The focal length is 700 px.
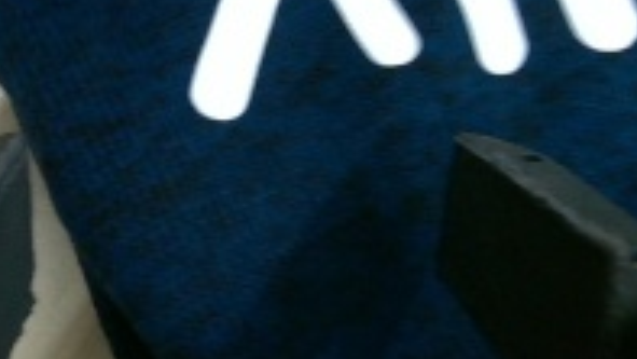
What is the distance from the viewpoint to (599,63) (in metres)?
0.171

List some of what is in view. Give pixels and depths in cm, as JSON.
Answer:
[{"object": "cloth", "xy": [467, 111], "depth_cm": 15.1}]

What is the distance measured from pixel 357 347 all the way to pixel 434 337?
0.013m

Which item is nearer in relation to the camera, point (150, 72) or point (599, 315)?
point (599, 315)

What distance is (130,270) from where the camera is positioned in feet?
0.353

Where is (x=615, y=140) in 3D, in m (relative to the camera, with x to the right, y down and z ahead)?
(0.062, -0.009, 0.166)

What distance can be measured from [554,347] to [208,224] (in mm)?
53

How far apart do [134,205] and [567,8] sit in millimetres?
111

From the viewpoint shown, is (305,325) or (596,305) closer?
(596,305)

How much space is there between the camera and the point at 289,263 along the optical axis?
12.0 centimetres

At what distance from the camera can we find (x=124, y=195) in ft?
0.362

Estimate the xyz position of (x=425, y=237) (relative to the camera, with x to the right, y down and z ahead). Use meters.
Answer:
(0.019, 0.010, 0.136)

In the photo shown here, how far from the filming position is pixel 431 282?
0.433 feet

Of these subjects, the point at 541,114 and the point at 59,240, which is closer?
the point at 59,240

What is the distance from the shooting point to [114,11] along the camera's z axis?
0.119m

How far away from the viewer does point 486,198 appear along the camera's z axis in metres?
0.099

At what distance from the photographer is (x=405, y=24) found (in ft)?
0.490

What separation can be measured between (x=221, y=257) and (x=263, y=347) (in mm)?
15
